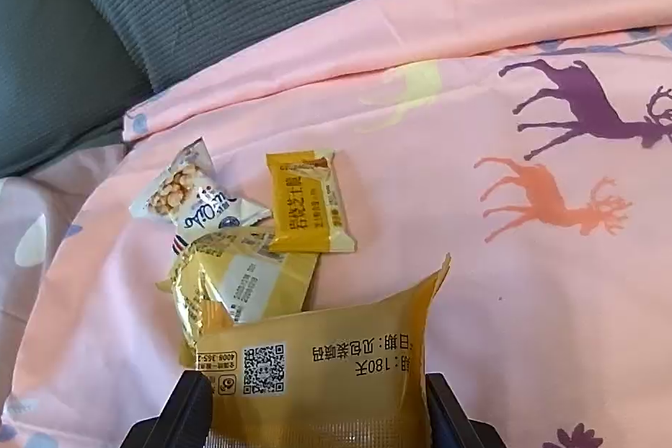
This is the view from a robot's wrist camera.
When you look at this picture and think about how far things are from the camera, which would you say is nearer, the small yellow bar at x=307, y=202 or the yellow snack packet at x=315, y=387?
The yellow snack packet is closer to the camera.

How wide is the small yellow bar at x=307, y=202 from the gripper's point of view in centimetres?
Just about 3.8cm.

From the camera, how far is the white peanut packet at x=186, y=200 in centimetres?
It's about 25.4cm away.

